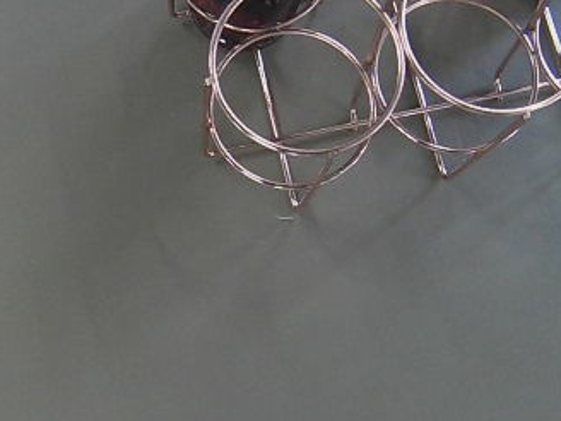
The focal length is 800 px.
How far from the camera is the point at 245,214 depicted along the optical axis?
45.9 centimetres

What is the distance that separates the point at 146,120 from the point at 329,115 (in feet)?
0.355

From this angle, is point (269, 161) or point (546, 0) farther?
point (269, 161)

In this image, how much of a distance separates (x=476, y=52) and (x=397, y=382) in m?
0.204

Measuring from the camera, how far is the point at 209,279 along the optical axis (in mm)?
448

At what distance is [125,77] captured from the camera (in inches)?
18.58

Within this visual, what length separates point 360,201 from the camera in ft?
1.536

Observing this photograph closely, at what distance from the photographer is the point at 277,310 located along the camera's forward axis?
0.448 metres

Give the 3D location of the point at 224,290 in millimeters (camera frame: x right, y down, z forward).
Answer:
(-31, 45, 447)

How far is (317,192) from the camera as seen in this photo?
0.467 meters

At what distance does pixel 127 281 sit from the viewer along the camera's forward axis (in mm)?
443

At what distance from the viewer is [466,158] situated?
0.481 m

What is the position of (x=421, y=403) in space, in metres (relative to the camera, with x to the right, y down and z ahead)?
(0.077, 0.106, 0.443)

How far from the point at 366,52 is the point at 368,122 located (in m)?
0.047

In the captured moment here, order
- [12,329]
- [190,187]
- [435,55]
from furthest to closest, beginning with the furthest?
[435,55], [190,187], [12,329]

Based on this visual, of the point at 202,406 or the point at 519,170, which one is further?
the point at 519,170

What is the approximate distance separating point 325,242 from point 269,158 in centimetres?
5.9

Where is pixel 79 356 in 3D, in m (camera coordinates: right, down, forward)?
(-0.111, 0.081, 0.430)

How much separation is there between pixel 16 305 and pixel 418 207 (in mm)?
236

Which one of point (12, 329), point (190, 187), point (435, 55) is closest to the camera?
point (12, 329)

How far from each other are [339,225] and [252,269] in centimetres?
5.7

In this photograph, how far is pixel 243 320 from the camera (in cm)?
44.4

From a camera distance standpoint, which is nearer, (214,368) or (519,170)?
(214,368)
